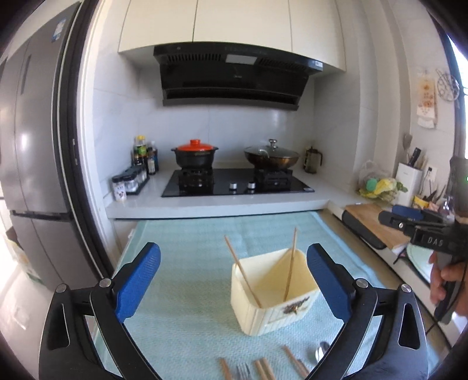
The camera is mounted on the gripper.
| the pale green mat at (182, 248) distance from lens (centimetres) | 53.5 |
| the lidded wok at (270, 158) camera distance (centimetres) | 84.4 |
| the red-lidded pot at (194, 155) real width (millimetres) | 205 |
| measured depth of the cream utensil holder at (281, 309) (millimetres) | 248 |
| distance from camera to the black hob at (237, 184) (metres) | 0.907 |
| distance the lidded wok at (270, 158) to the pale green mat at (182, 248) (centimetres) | 57.4 |
